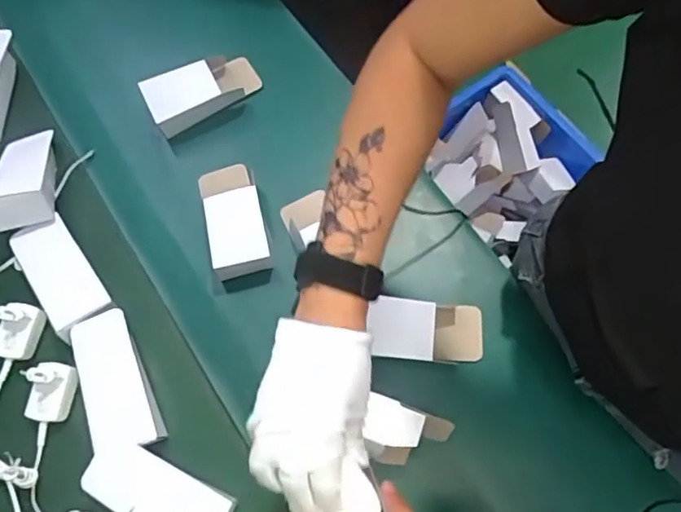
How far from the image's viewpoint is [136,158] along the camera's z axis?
0.740 meters

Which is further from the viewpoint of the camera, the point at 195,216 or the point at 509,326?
the point at 195,216

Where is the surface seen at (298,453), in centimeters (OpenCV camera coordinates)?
(-2.7, 12.7, 36.9)

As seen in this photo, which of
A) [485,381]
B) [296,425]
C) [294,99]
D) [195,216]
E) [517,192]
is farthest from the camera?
[517,192]

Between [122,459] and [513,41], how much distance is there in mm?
510

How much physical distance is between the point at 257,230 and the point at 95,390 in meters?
0.236

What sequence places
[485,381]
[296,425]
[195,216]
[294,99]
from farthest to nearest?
[294,99] > [195,216] > [485,381] > [296,425]

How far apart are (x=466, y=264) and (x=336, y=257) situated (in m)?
0.322

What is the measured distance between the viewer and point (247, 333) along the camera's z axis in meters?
0.665

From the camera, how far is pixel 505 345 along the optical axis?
2.082 ft

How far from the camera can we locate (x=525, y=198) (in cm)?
121.4

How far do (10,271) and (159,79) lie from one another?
0.963ft

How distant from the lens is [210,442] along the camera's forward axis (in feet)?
2.041

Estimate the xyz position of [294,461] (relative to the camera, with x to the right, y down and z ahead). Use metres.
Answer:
(-0.030, 0.132, 0.370)

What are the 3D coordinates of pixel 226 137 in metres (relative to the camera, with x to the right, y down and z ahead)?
(-0.152, -0.159, 0.770)

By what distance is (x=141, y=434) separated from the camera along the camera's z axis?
1.899 ft

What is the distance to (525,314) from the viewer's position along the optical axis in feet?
2.104

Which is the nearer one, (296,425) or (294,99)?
(296,425)

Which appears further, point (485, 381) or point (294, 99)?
point (294, 99)

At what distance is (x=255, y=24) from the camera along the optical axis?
786 millimetres

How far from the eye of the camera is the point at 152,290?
657mm

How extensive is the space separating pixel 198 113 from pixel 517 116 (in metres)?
0.688

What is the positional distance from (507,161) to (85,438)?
92.7 cm
